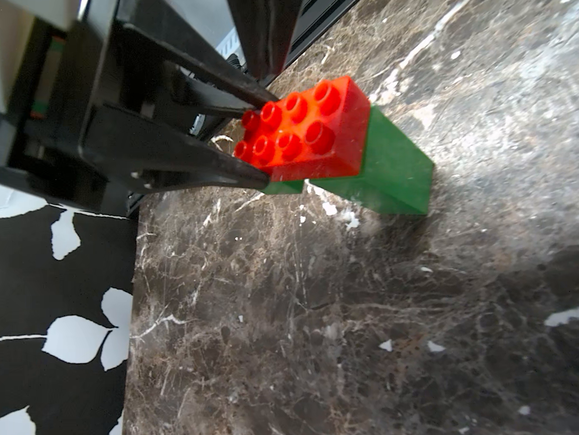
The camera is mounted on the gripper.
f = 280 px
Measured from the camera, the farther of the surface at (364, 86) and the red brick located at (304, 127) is the surface at (364, 86).
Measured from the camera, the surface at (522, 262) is 14.4 centimetres away.
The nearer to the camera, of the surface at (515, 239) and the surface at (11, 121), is the surface at (11, 121).
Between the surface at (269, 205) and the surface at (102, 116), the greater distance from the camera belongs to the surface at (269, 205).
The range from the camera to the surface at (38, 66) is 8.7 centimetres.
